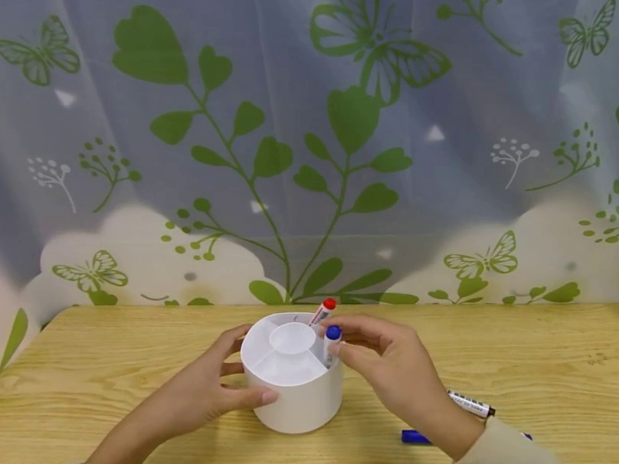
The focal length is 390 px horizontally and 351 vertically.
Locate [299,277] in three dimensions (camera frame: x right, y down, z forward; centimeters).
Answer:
(-1.5, 8.0, 61.5)

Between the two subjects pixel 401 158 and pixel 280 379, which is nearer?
pixel 280 379

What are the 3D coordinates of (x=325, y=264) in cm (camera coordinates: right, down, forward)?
(2.6, 5.6, 59.7)

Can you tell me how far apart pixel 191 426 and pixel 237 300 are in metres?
0.31

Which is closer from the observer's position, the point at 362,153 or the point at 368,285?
the point at 362,153

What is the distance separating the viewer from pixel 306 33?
40.2cm

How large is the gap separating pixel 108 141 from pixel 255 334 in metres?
0.32

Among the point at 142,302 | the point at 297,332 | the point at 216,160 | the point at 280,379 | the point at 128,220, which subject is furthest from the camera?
the point at 142,302

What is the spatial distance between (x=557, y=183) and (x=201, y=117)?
46.6 cm

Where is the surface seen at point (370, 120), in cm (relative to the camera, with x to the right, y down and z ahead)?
(7.2, -14.7, 45.6)

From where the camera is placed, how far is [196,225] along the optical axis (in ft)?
1.84

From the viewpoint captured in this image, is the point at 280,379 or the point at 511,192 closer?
the point at 280,379

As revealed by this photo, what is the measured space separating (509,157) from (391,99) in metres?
0.18

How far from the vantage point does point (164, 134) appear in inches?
19.10

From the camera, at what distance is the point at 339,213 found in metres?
0.53

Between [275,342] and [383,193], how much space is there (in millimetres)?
247

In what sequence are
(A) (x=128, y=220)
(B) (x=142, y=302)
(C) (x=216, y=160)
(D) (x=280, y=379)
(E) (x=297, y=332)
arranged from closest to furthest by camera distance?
(D) (x=280, y=379), (E) (x=297, y=332), (C) (x=216, y=160), (A) (x=128, y=220), (B) (x=142, y=302)

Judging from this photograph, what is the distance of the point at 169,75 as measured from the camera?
44.7 centimetres

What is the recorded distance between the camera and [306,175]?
501 mm

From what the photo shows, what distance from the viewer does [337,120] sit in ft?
1.48

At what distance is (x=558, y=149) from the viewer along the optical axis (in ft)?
1.47

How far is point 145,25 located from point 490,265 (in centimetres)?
55.4

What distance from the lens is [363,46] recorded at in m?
0.42
